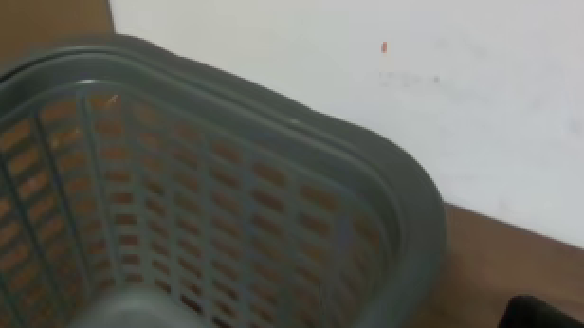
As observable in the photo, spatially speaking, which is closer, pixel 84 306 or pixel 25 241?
pixel 25 241

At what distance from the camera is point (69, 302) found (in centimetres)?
50.1

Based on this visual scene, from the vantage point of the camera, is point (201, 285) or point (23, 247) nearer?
point (23, 247)

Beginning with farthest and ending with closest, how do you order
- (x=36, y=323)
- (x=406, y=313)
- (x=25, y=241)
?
(x=36, y=323) > (x=25, y=241) > (x=406, y=313)

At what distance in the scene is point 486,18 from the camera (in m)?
0.551

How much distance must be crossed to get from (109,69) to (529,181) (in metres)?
0.427

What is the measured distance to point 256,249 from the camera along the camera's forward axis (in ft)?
1.391

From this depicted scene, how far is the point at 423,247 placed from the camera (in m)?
0.281

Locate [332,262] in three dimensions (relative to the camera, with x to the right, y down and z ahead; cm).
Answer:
(2.2, 5.7, 37.8)

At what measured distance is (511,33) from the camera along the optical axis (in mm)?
551

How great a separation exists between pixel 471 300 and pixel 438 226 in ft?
1.116

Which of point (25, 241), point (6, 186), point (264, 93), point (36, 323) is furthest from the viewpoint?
point (36, 323)

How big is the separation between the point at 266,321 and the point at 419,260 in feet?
0.708

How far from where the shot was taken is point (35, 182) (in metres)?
0.425

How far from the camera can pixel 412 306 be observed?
258 mm

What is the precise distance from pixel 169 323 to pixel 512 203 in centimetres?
36.4

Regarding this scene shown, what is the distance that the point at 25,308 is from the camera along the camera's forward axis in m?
0.462

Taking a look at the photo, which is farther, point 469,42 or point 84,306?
point 469,42

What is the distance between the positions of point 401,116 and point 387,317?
1.396 feet

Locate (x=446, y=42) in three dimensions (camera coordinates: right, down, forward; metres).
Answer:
(0.139, -0.112, 0.582)

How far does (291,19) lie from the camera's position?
642mm

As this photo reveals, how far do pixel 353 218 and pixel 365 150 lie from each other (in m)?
0.041

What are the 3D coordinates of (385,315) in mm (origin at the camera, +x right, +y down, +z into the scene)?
(35, 58, 253)
